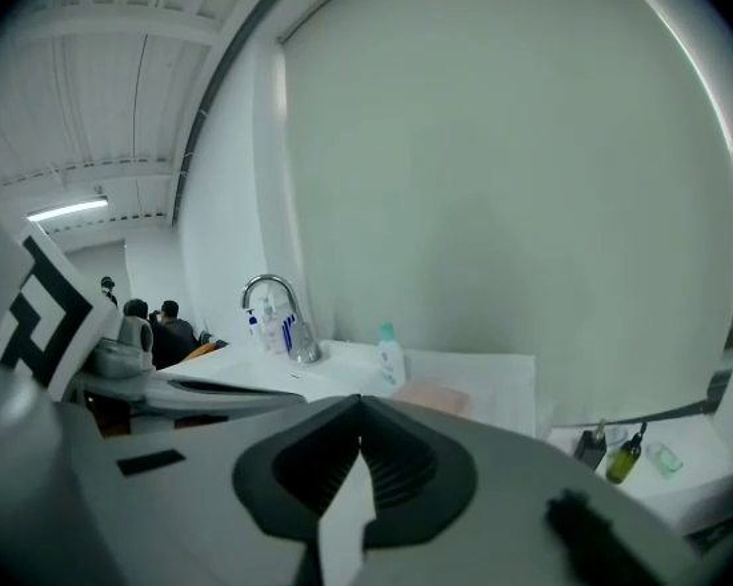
Question: From where the camera is, is the spot at (289, 396) the more distant one compared to the spot at (219, 377)? True or false?
Answer: False.

Question: Are the camera and the spot at (421, 121) separated by more than 10 in? True or false?
Answer: True.

Question: Tell me the distance from the camera to the spot at (353, 217).
Answer: 25.0 in.

Question: So how far is the spot at (219, 377) from the spot at (289, 396)?
Answer: 25.6 in.

Question: Where along the depth axis is the spot at (347, 239), counting from the camera?
Answer: 26.2 in.

